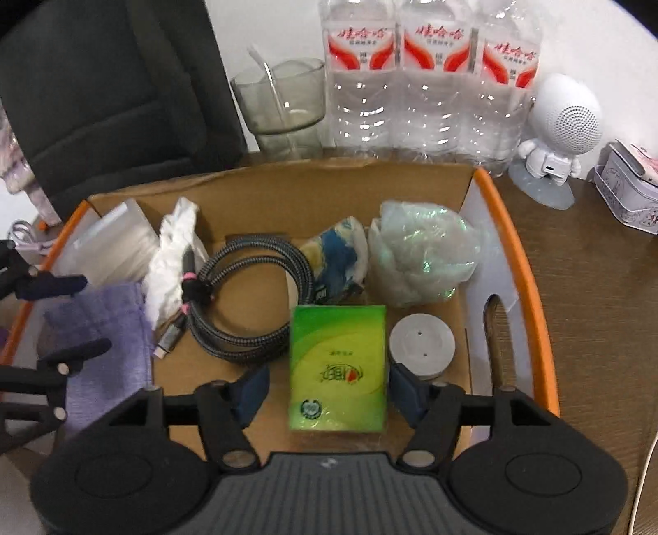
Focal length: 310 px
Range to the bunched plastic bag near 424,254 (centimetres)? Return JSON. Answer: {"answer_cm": 16}
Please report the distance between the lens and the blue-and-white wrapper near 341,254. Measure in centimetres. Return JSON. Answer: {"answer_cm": 18}
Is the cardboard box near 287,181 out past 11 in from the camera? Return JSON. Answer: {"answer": false}
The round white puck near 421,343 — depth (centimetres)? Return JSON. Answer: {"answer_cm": 17}
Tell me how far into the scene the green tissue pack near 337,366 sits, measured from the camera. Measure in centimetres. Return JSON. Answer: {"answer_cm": 15}
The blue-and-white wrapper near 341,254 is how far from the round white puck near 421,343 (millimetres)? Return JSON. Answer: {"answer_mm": 70}
